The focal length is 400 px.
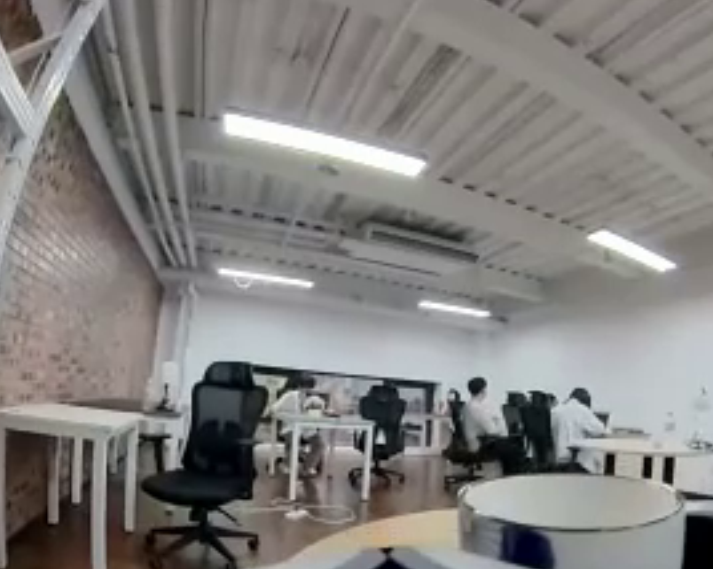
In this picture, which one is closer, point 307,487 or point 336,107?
point 336,107

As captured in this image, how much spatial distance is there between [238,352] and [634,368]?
4.312 meters

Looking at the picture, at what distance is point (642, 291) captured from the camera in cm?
383.3

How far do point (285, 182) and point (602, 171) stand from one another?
2590mm

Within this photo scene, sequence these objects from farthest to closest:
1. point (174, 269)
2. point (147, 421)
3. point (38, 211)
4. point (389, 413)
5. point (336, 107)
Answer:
point (174, 269) > point (389, 413) > point (336, 107) > point (147, 421) > point (38, 211)

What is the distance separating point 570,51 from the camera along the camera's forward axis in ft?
6.058

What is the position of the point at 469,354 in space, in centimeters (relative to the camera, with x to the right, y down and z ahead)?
(143.9, 87.4, 491.4)

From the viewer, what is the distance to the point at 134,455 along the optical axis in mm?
2008

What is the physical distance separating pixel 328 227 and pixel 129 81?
2.546 meters

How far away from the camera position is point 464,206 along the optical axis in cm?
335.1

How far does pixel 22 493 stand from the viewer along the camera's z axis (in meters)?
1.493

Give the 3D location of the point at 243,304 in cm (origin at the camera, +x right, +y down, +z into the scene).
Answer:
(-125.9, 20.3, 440.4)

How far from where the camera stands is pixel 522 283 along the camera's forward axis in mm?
4872

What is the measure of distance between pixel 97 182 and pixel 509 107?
103.37 inches

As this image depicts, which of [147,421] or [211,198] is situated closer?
[147,421]

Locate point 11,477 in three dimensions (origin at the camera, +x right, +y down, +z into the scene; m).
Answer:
(-1.646, 0.836, 1.416)

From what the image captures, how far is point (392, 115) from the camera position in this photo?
2623 millimetres

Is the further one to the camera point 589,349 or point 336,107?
point 589,349

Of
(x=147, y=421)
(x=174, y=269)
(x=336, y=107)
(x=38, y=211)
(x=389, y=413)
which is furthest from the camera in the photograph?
(x=174, y=269)

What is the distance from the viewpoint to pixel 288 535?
212.7 centimetres

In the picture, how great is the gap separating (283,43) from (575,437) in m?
3.273

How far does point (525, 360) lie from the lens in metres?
4.889

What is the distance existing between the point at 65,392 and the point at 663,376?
510.0cm
